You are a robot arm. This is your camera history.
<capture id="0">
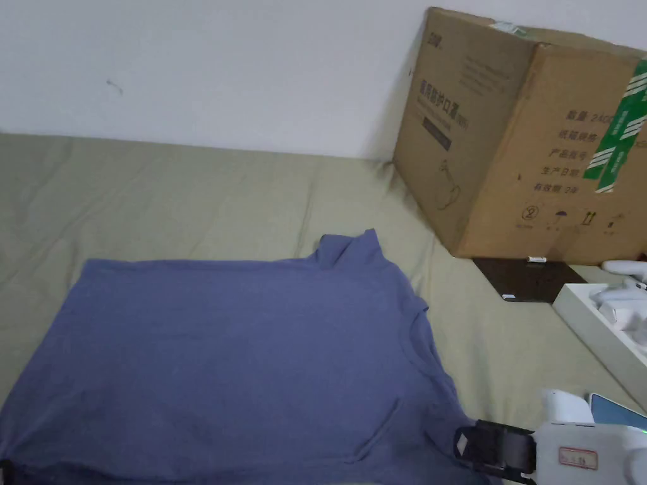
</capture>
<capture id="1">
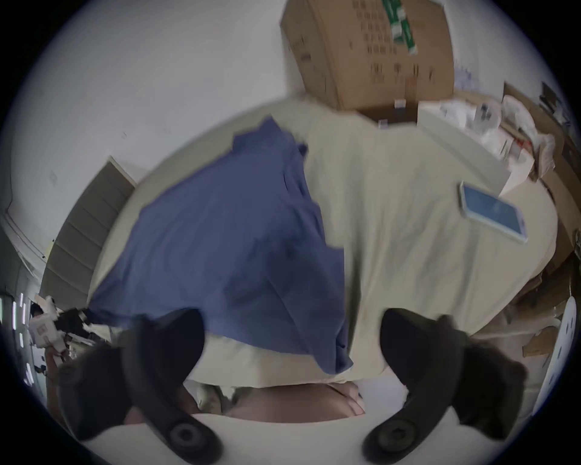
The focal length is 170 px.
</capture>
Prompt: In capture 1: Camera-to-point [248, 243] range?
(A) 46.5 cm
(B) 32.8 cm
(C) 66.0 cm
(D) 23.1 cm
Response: D

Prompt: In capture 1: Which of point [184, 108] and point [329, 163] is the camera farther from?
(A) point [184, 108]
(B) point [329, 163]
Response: A

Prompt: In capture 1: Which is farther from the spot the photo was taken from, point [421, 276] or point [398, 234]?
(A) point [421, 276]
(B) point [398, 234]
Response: B

